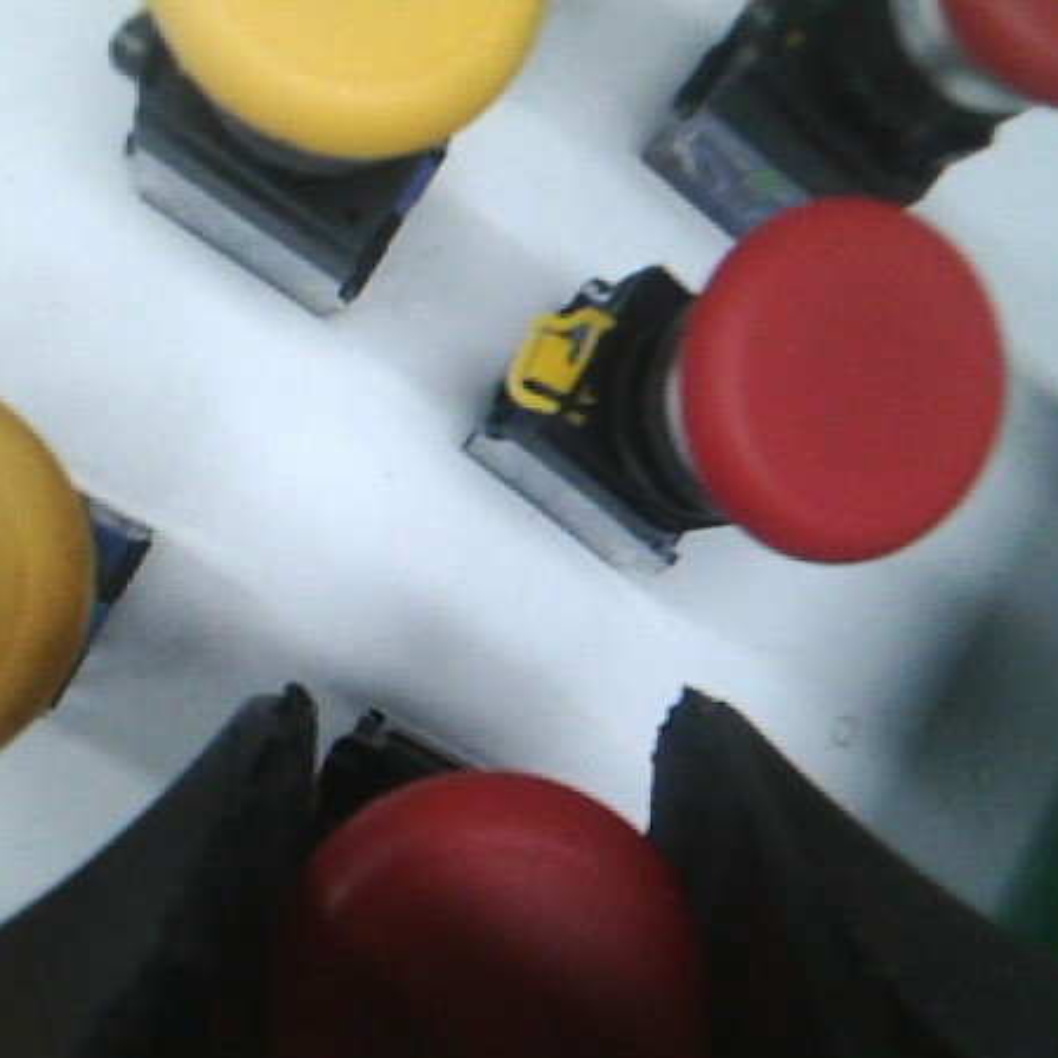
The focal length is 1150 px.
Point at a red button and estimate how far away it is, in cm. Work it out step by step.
Pixel: (486, 941)
Edge pixels: (281, 950), (696, 950)
Apparent size = 696 - 281 = 415 px
Real size ≈ 3.6 cm
Distance from the camera = focal length * real size / apparent size = 1150 * 3.6 / 415 = 10.0 cm
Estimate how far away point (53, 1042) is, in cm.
6.3
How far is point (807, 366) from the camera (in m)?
0.119
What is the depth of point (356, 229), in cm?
14.7
